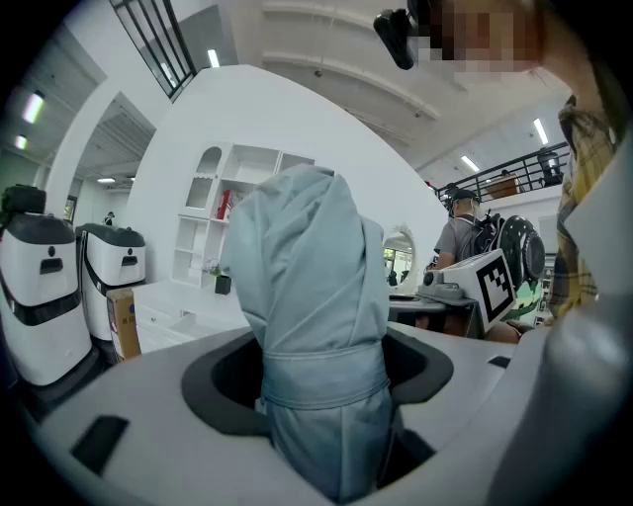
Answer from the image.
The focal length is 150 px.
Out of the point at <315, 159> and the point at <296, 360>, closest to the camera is the point at <296, 360>.
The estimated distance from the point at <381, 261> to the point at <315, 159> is 126 centimeters.
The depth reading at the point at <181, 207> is 87 centimeters.
